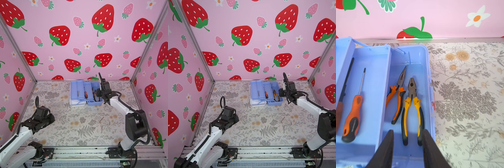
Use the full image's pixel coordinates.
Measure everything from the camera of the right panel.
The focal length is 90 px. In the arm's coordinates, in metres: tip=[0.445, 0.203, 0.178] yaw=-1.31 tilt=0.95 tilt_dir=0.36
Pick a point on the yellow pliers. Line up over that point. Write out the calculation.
Yellow pliers: pixel (417, 105)
Where the gripper would land: (416, 134)
Offset right in the image ~ 0.008 m
Offset up in the image ~ 0.064 m
Image right, in the arm's axes = (cos(yaw), sin(yaw)) = (cos(-1.31), sin(-1.31)) = (0.258, -0.966)
Image up, in the arm's axes = (-sin(yaw), cos(yaw)) = (0.966, 0.258)
Move = offset right * image right + offset up * image up = 0.008 * (0.258, -0.966) + 0.064 * (0.966, 0.258) = (0.064, 0.009) m
Target = tip + move = (0.445, 0.203) + (0.064, 0.009) = (0.509, 0.212) m
Length of the move = sqrt(0.064**2 + 0.009**2) = 0.065 m
Lined up to begin with (within 0.02 m)? 0.065 >= 0.02, so no
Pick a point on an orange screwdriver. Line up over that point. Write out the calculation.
Orange screwdriver: pixel (353, 115)
Where the gripper would land: (416, 134)
Offset right in the image ~ -0.115 m
Offset up in the image ~ 0.033 m
Image right, in the arm's axes = (cos(yaw), sin(yaw)) = (cos(-1.31), sin(-1.31)) = (0.258, -0.966)
Image up, in the arm's axes = (-sin(yaw), cos(yaw)) = (0.966, 0.258)
Move = offset right * image right + offset up * image up = -0.115 * (0.258, -0.966) + 0.033 * (0.966, 0.258) = (0.002, 0.120) m
Target = tip + move = (0.445, 0.203) + (0.002, 0.120) = (0.447, 0.323) m
Length of the move = sqrt(0.002**2 + 0.120**2) = 0.120 m
Lined up to begin with (within 0.02 m)? 0.120 >= 0.02, so no
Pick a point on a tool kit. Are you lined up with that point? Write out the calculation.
Tool kit: pixel (375, 69)
Where the gripper would land: (416, 134)
Offset right in the image ~ -0.094 m
Offset up in the image ~ 0.140 m
Image right, in the arm's axes = (cos(yaw), sin(yaw)) = (cos(-1.31), sin(-1.31)) = (0.258, -0.966)
Image up, in the arm's axes = (-sin(yaw), cos(yaw)) = (0.966, 0.258)
Move = offset right * image right + offset up * image up = -0.094 * (0.258, -0.966) + 0.140 * (0.966, 0.258) = (0.111, 0.127) m
Target = tip + move = (0.445, 0.203) + (0.111, 0.127) = (0.556, 0.330) m
Length of the move = sqrt(0.111**2 + 0.127**2) = 0.169 m
Lined up (within 0.02 m)? 0.169 >= 0.02, so no
